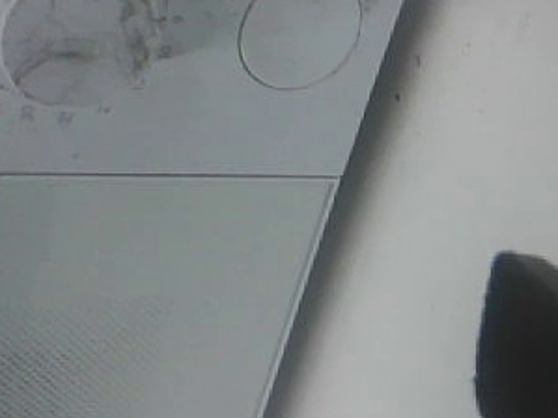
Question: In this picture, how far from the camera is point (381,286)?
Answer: 293 millimetres

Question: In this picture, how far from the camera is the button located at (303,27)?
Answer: 242 millimetres

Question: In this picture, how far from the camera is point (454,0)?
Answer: 260 millimetres

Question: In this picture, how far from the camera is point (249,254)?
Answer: 283 millimetres

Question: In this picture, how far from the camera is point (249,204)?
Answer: 271 millimetres

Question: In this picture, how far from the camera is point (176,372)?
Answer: 300 millimetres

